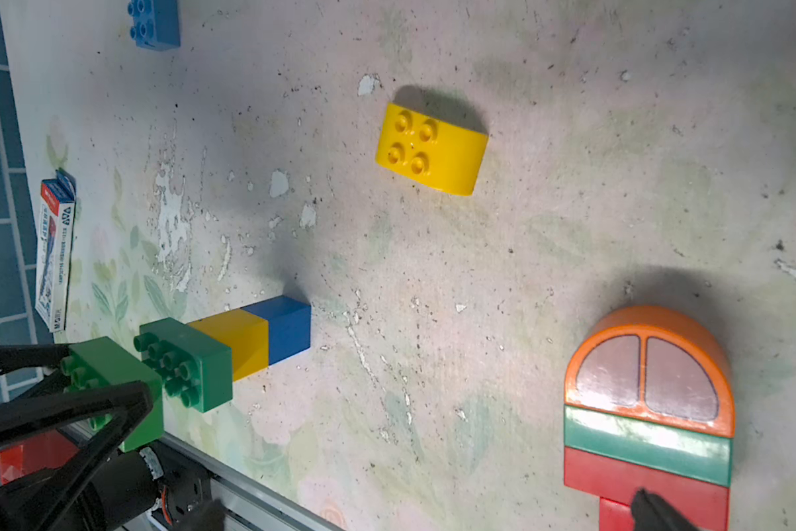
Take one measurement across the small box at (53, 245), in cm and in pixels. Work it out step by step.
True size ~ 20.9 cm
Opposite edges: (48, 328), (58, 169)
Size in pixels = sqrt((58 - 48)**2 + (328 - 169)**2) = 159 px
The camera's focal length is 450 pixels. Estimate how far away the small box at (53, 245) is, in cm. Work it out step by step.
Distance = focal length * true size / size in pixels = 450 * 20.9 / 159 = 59.2 cm
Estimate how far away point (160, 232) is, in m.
0.430
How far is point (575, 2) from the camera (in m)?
0.202
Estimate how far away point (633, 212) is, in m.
0.202
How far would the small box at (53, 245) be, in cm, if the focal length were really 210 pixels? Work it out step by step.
Distance = focal length * true size / size in pixels = 210 * 20.9 / 159 = 27.6 cm
